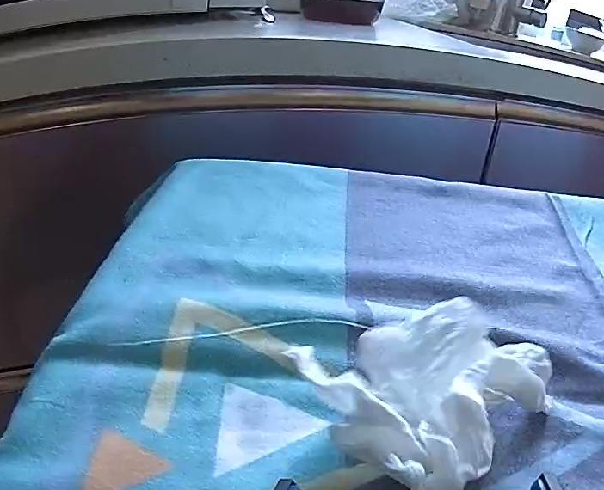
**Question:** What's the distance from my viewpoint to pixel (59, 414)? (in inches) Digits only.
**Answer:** 7.2

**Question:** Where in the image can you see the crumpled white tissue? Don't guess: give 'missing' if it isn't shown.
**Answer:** (430, 390)

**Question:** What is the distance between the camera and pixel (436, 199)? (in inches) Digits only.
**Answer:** 14.6

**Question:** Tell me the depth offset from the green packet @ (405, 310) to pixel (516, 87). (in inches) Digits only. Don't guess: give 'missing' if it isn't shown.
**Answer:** missing

